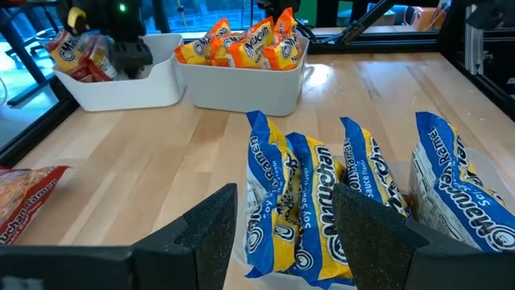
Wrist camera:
What horizontal direction, left or right, takes the white rectangular bin at pixel (488, 173) to the orange packet at pixel (191, 52) in this picture?
left
Relative to the white rectangular bin at pixel (488, 173), is the orange packet at pixel (191, 52) closer to or farther from the camera?
farther
If the robot picked up the white rectangular bin at pixel (488, 173) and carried it over to the orange packet at pixel (191, 52), would it move up or down in the image?
up
